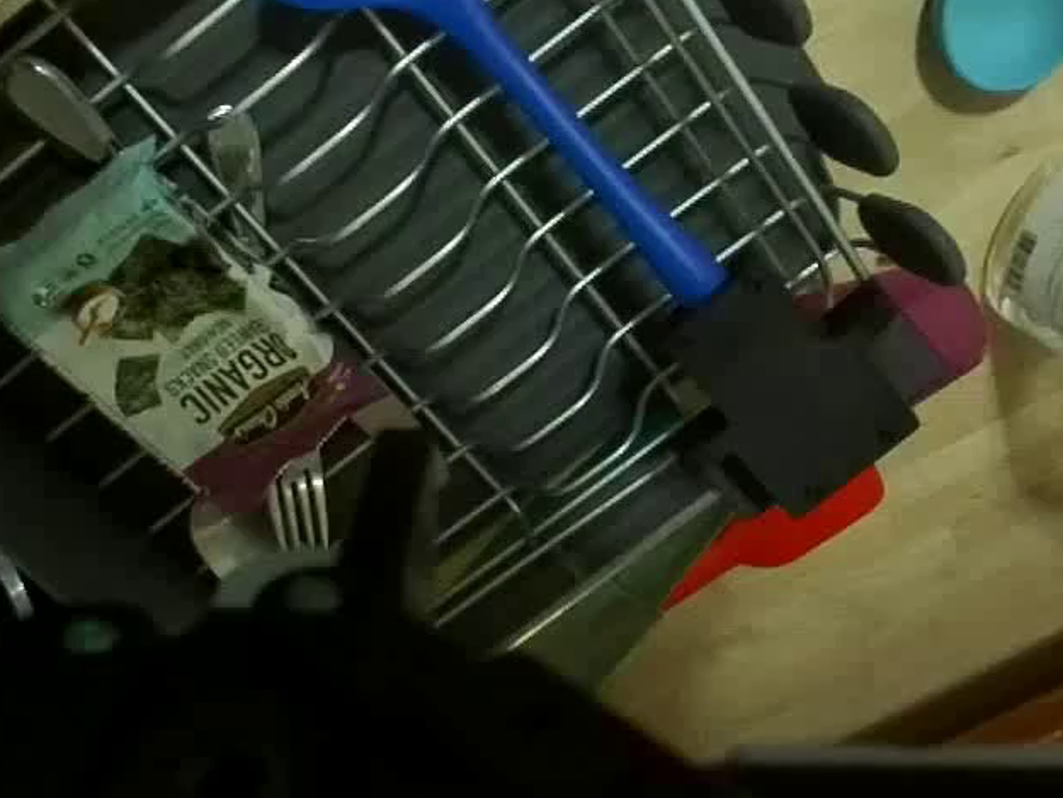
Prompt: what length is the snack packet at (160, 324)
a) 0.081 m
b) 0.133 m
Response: b)

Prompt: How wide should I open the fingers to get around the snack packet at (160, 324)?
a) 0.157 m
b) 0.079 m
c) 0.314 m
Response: b)

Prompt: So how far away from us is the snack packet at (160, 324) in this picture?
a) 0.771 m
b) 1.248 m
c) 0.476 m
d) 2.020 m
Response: c)

